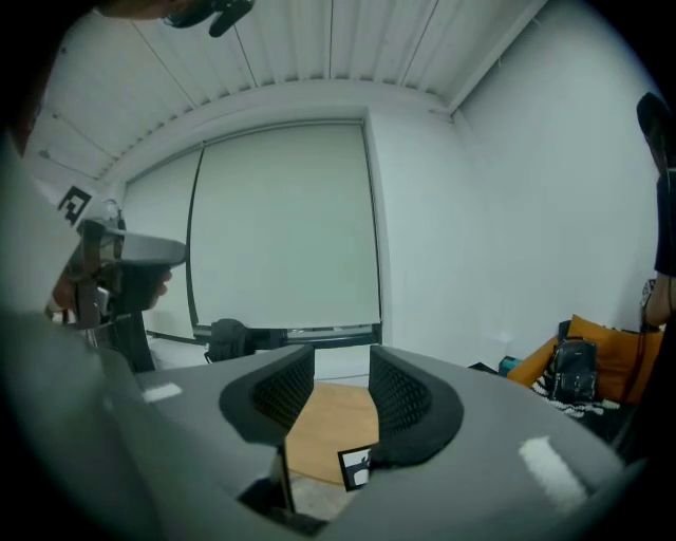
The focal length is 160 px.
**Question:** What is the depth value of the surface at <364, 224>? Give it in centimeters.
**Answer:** 124

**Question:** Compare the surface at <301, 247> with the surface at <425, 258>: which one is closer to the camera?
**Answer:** surface at <425, 258>

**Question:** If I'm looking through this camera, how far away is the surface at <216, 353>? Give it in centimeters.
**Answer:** 94

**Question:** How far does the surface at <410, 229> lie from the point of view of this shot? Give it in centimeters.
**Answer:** 105

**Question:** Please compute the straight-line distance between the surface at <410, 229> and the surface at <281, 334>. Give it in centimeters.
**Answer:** 132

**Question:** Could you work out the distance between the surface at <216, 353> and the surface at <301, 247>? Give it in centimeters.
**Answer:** 107

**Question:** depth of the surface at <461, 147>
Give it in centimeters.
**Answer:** 112

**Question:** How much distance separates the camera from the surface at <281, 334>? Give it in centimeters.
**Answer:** 125

